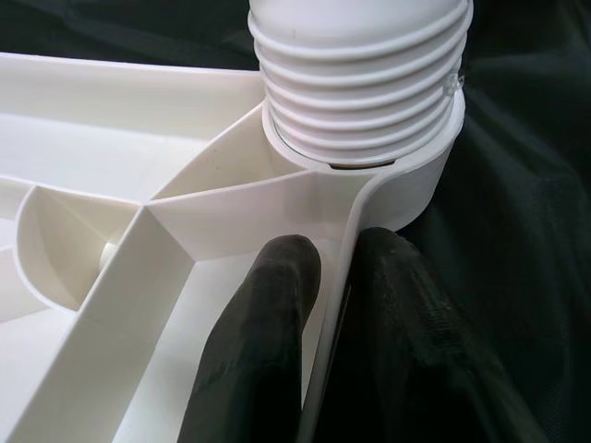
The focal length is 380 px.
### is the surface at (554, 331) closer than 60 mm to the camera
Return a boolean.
False

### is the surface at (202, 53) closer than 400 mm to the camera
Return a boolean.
True

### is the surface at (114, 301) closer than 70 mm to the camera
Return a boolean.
False

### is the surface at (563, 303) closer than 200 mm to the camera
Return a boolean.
True

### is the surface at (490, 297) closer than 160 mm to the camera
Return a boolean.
True

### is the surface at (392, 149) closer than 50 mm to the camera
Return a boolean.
False

